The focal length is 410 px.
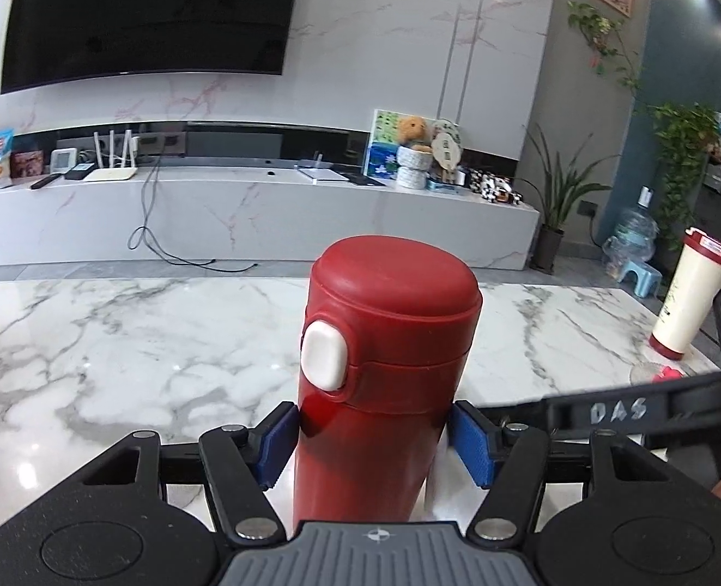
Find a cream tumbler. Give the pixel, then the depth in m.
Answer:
[692,293], 0.441 m

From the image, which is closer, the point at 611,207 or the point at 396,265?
the point at 396,265

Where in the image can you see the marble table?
(158, 342)

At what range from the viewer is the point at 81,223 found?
1240 millimetres

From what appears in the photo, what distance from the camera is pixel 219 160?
5.085 feet

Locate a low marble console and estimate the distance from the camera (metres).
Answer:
(245, 205), 1.419 metres

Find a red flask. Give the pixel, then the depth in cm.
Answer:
[387,331], 11.4 cm

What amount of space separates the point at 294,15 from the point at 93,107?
891 mm

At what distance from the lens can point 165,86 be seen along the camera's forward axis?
1.343 m

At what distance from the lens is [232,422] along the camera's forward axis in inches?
11.49

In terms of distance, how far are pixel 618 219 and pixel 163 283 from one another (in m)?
2.631

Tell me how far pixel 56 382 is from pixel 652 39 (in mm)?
2968

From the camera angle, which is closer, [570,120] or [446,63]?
[446,63]

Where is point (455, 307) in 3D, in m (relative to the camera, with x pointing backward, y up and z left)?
(-0.118, -0.004, -0.028)

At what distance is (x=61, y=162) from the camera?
1300mm

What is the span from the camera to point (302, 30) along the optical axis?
137.7cm

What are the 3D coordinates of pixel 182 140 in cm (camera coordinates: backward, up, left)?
(-146.0, 62.3, 72.2)

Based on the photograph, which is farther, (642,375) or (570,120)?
(570,120)

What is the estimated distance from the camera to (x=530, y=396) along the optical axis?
1.218ft

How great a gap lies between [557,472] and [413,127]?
170.8 cm

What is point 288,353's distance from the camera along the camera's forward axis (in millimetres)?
382
